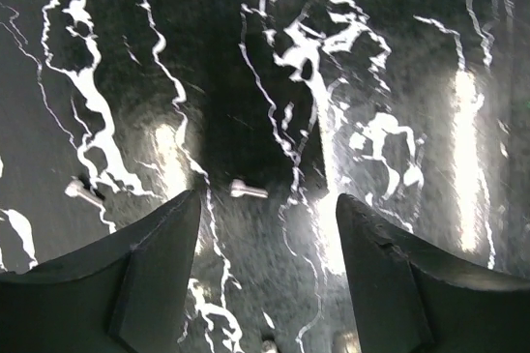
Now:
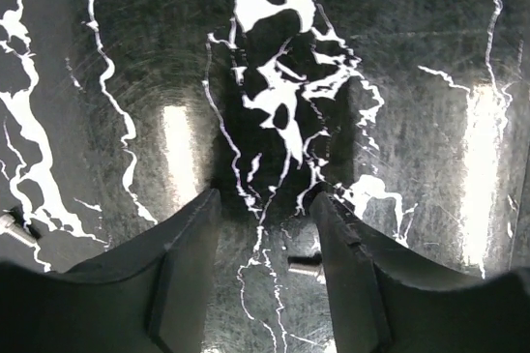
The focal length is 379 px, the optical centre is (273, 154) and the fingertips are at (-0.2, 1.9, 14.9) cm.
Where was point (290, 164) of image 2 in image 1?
[318, 111]
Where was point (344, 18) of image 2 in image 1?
out of view
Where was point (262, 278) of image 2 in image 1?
[301, 215]
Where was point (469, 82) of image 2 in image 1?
[456, 26]
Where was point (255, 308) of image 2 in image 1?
[297, 243]
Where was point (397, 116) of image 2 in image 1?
[402, 60]
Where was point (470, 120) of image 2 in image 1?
[460, 58]
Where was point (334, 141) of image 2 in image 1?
[352, 87]
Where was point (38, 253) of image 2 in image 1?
[103, 214]
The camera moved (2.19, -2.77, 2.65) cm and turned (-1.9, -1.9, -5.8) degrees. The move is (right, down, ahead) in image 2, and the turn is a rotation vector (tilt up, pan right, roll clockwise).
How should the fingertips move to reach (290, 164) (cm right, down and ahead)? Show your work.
Match in image 1: (318, 111)
Lens distortion: small
Without the rotation = (318, 111) rotated by (1.9, 1.9, 5.8) degrees = (336, 103)
Parallax in y = 103 − 164 = -61 px
Pixels from centre = 103 − 154 = -51 px
Depth = (focal length × move down − pixels from centre × move ahead) ÷ parallax = (379 × (-2.77) − (-51) × 2.65) ÷ (-61) = (-1049.83 − (-135.15)) ÷ (-61) = -914.68 ÷ (-61) = 15.0 cm
Right of the camera = (x − centre x) × depth ÷ focal length = (290 − 273) × 15.0 ÷ 379 = 0.7 cm
Down from the camera = (y − centre y) × depth ÷ focal length = (164 − 154) × 15.0 ÷ 379 = 0.4 cm
Offset = (right, down, depth) − fingertips = (0.7, 0.4, 15.0) − (-0.2, 1.9, 14.9) = (0.9, -1.5, 0.1) cm
Between the fingers? maybe
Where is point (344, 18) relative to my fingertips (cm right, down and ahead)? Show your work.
Match in image 1: out of view, so can't triangulate
Depth ≈ 13.3 cm
Right of the camera = (x − centre x) × depth ÷ focal length = (344 − 273) × 13.3 ÷ 379 = 2.5 cm
Down from the camera = (y − centre y) × depth ÷ focal length = (18 − 154) × 13.3 ÷ 379 = -4.8 cm
Offset = (right, down, depth) − fingertips = (2.5, -4.8, 13.3) − (-0.2, 1.9, 14.9) = (2.7, -6.7, -1.6) cm
Between the fingers? no
